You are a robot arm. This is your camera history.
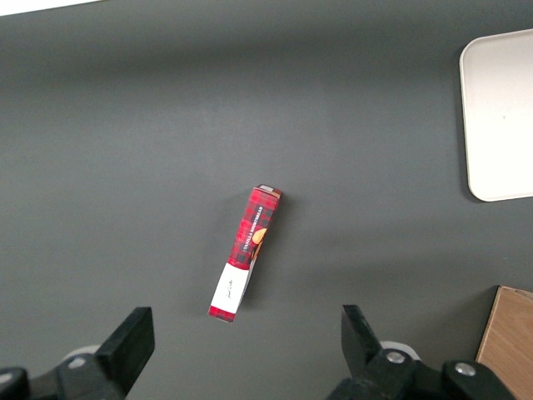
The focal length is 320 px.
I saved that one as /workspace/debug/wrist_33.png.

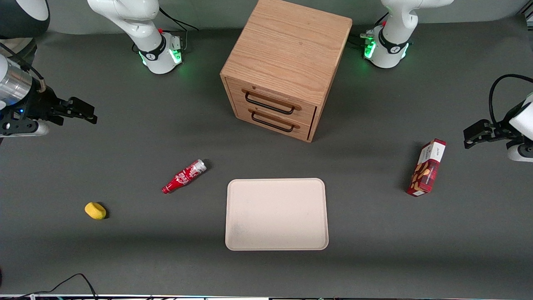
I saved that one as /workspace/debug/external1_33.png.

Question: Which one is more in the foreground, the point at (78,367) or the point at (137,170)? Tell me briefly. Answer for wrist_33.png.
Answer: That would be the point at (78,367).

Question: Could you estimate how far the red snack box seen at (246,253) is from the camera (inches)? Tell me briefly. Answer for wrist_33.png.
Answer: 19.2 inches, roughly.

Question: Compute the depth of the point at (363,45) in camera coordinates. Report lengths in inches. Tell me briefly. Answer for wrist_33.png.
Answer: It's about 20.7 inches away.

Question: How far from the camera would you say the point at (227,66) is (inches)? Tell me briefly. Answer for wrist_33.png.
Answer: 21.3 inches from the camera.

